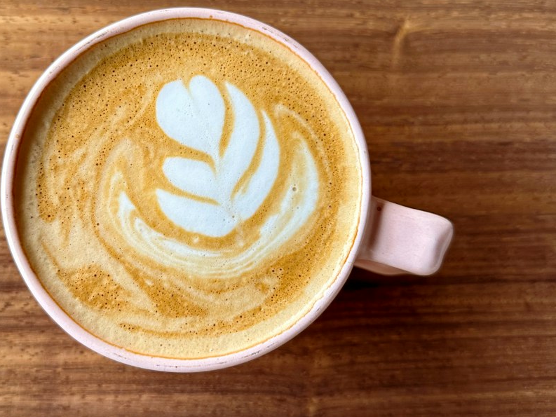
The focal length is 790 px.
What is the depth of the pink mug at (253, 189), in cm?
20.6
